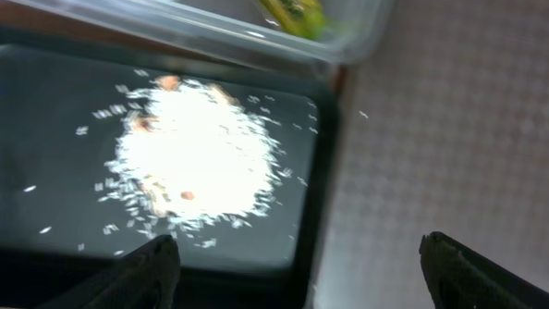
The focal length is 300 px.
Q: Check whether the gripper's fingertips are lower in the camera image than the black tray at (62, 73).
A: yes
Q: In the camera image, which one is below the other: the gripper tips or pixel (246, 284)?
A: pixel (246, 284)
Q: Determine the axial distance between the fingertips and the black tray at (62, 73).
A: 15.2 centimeters
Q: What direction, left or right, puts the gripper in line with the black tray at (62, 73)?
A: left
